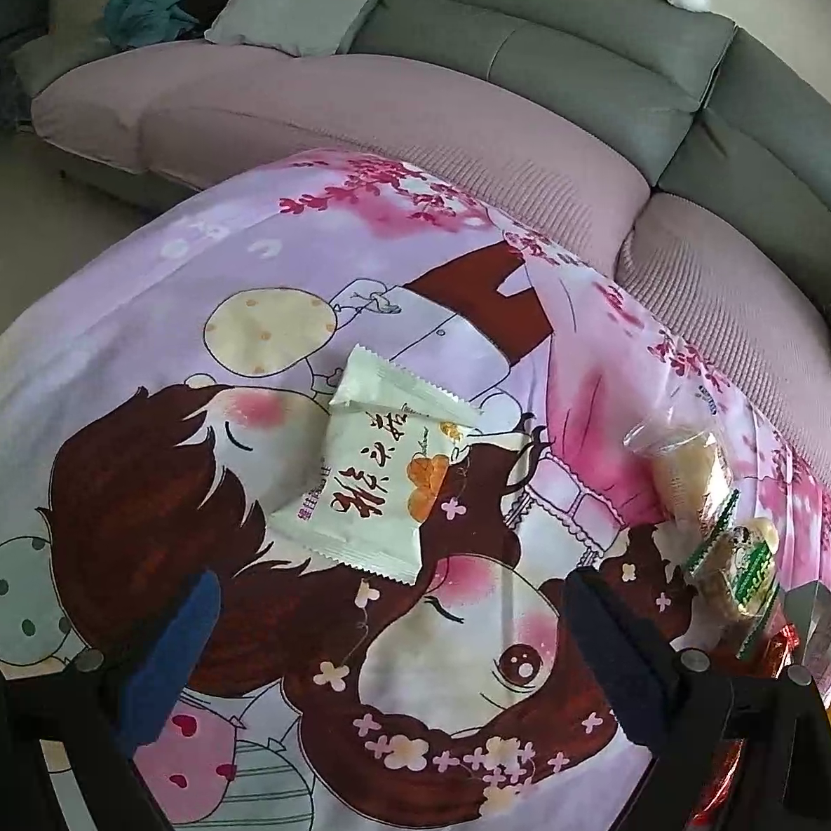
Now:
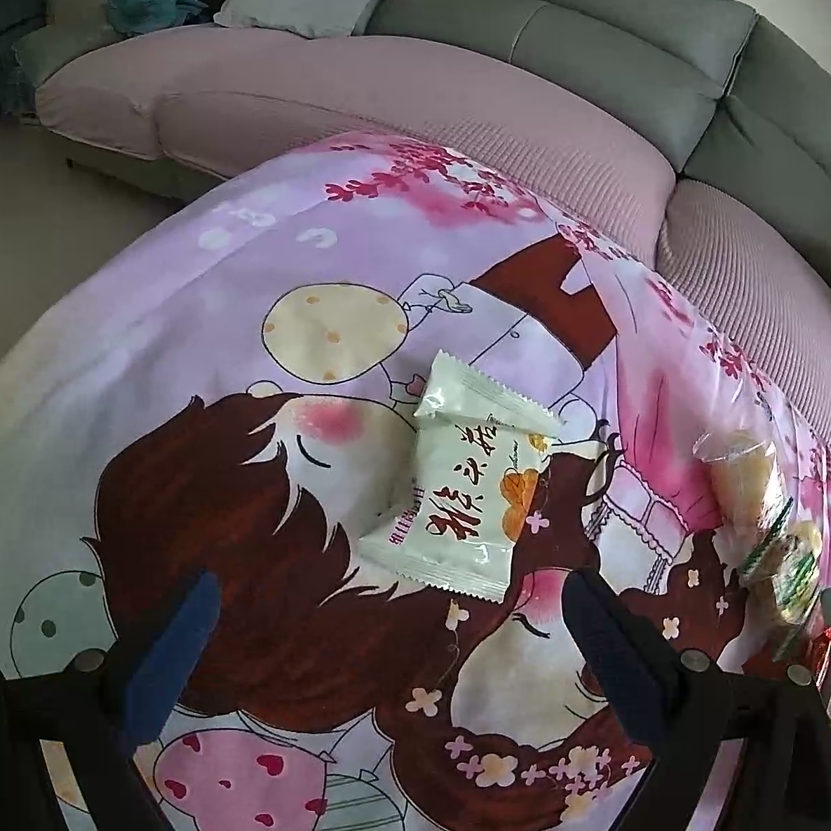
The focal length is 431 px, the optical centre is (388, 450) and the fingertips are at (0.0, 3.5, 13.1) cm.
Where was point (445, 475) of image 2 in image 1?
[351, 457]
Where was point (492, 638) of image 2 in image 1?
[403, 619]
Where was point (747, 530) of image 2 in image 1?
[690, 525]
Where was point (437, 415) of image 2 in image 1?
[351, 403]
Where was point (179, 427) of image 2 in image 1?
[124, 414]
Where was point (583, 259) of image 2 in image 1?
[526, 264]
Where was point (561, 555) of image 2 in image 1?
[478, 542]
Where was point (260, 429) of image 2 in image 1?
[193, 416]
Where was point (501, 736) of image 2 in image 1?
[411, 718]
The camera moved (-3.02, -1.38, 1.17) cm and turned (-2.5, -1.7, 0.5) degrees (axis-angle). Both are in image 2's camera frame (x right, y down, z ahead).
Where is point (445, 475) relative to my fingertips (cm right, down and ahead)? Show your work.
Match in image 1: (351, 457)
Lens distortion: small
With the camera's turn undone = (351, 457) rotated by (2.5, 1.7, -0.5) degrees = (364, 438)
Parallax in x = 364 - 445 = -81 px
Pixels from centre = 364 - 388 = -24 px
Depth = (focal length × move right - pixels from centre × move ahead) / parallax = (431 × (-3.02) - (-24) × 1.17) / (-81) = (-1301.62 - (-28.08)) / (-81) = -1273.54 / (-81) = 15.7 cm
Right of the camera = (x - centre x) × depth / focal length = (445 - 388) × 15.7 / 431 = 2.1 cm
Down from the camera = (y - centre y) × depth / focal length = (475 - 450) × 15.7 / 431 = 0.9 cm
Offset = (right, down, depth) - fingertips = (2.1, 0.9, 15.7) - (0.0, 3.5, 13.1) = (2.1, -2.6, 2.6) cm
Between the fingers? no
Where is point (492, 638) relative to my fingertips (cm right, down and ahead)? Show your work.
Match in image 1: (403, 619)
Lens distortion: too large to triangulate
Estimated depth ≈ 15.6 cm
Right of the camera ≈ 4.1 cm
Down from the camera ≈ 7.5 cm
Offset = (right, down, depth) - fingertips = (4.1, 7.5, 15.6) - (0.0, 3.5, 13.1) = (4.1, 4.0, 2.5) cm
Between the fingers? no
